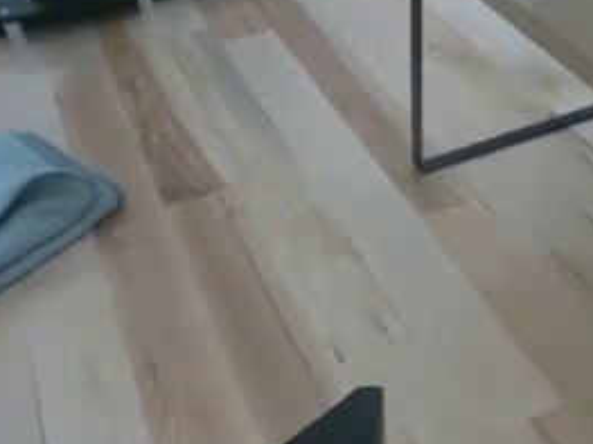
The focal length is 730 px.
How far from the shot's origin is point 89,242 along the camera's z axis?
45.6cm

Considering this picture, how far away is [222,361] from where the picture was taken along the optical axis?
371 millimetres

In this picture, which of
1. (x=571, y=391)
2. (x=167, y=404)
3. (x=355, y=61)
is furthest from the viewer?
(x=355, y=61)

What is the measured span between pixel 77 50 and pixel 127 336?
12.94 inches

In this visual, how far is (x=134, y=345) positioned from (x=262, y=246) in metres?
0.090

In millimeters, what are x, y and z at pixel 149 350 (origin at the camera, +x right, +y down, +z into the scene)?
(-72, 65, 383)

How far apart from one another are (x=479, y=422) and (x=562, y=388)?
0.044 metres

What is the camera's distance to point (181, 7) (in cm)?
68.2

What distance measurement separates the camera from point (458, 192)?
444 mm

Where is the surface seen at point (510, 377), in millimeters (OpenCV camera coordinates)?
(102, 74, 335)

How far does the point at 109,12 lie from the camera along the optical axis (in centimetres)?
68.8

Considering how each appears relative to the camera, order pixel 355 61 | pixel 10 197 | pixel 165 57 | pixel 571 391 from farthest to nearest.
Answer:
1. pixel 165 57
2. pixel 355 61
3. pixel 10 197
4. pixel 571 391

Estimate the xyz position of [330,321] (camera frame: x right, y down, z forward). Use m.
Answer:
(0.018, 0.051, 0.380)

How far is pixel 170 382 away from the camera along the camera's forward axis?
0.366 metres

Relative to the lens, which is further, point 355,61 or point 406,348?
point 355,61

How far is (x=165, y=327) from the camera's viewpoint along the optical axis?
0.394 m

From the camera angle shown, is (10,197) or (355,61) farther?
(355,61)

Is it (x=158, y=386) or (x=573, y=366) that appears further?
(x=158, y=386)

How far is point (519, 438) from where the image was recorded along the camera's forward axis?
0.310m

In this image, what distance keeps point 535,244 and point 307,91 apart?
225mm

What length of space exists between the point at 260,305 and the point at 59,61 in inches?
13.03

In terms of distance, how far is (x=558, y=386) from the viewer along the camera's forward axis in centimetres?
32.7

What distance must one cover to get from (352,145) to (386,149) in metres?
0.024
